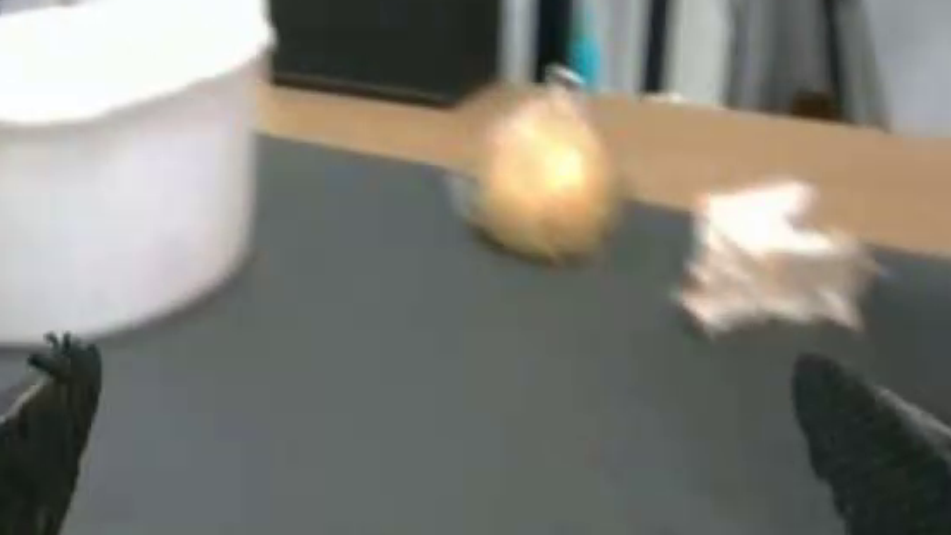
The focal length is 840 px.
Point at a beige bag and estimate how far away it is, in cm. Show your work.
Position in the image: (542, 181)
Edge pixels: (465, 218), (607, 149)
Apparent size = sqrt((607 - 465)^2 + (218 - 149)^2) = 158 px
Physical size ≈ 8.4 cm
Depth = focal length * physical size / apparent size = 840 * 8.4 / 158 = 44.7 cm
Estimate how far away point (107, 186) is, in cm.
37.8
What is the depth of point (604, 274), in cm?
45.5
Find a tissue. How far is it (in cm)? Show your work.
Position in the image: (769, 260)
Edge pixels: (689, 257), (868, 254)
Apparent size = sqrt((868 - 689)^2 + (257 - 254)^2) = 179 px
Physical size ≈ 9.1 cm
Depth = focal length * physical size / apparent size = 840 * 9.1 / 179 = 42.7 cm
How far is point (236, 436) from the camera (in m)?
0.35
